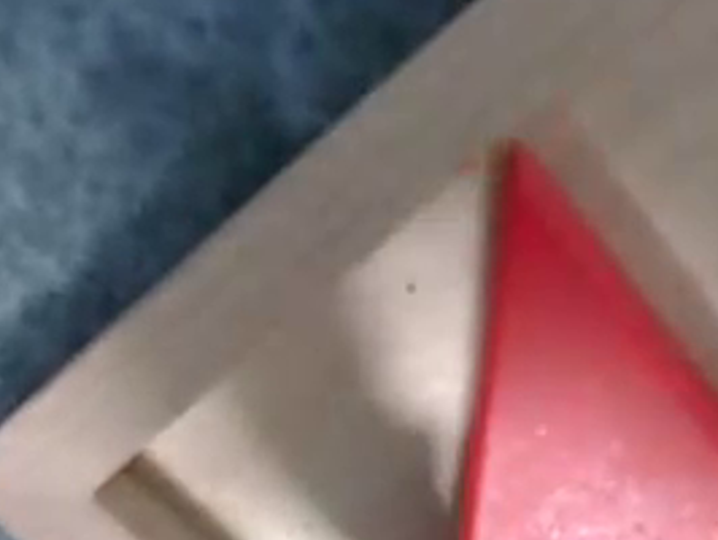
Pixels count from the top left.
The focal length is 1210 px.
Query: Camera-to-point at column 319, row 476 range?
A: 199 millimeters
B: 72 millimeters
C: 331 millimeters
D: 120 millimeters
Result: D: 120 millimeters
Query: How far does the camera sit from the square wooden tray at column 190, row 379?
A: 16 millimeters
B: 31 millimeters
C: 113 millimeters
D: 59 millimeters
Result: C: 113 millimeters
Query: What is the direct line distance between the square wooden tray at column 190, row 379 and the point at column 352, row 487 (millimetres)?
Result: 20 millimeters.
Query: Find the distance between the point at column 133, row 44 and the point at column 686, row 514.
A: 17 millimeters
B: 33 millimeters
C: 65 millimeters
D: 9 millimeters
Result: C: 65 millimeters
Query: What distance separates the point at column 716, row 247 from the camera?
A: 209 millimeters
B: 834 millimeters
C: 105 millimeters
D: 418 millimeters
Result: C: 105 millimeters
